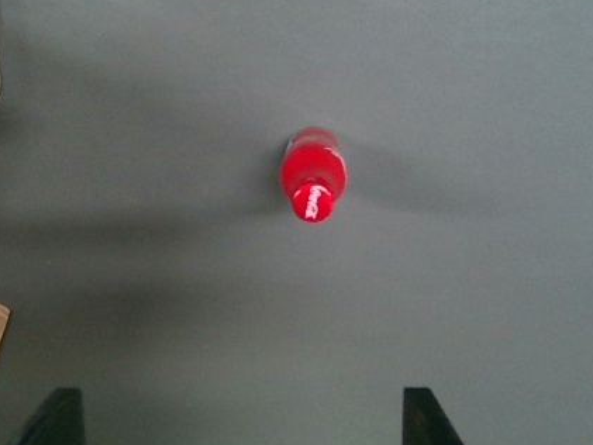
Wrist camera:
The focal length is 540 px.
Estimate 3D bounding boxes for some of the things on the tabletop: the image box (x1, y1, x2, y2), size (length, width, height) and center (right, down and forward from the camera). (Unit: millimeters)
- red bottle: [280, 127, 347, 222]; [47, 41, 186]; [12, -49, 441] mm

